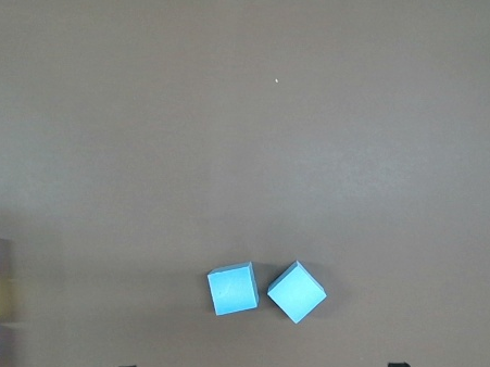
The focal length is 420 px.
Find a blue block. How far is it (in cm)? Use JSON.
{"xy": [297, 292], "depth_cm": 60.3}
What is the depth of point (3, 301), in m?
0.66
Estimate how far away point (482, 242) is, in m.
0.65
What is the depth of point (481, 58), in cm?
64.0
